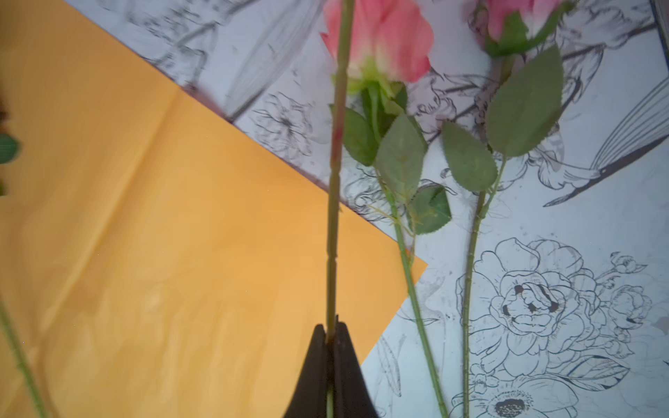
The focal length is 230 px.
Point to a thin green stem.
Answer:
(335, 181)

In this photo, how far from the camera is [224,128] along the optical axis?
0.703 ft

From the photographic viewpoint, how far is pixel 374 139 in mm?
182

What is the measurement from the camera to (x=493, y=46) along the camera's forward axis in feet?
0.571

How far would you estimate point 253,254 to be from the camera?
0.709 feet

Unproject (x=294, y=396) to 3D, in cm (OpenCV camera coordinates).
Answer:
(-0.9, 4.8, 6.2)

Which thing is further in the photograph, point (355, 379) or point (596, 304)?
point (596, 304)

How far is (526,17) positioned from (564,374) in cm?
25.2

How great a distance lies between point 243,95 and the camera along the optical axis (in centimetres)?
21.4

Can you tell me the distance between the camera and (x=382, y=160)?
0.178m

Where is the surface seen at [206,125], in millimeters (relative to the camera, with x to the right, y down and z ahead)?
(-110, -67, 214)

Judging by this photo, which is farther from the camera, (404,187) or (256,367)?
(256,367)

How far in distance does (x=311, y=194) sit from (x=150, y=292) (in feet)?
0.595

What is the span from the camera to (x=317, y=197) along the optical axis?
208 mm

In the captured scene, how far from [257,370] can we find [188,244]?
128mm

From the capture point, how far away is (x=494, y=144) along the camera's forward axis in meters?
0.177

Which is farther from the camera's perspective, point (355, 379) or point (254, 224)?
point (254, 224)

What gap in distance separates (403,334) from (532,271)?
0.377ft
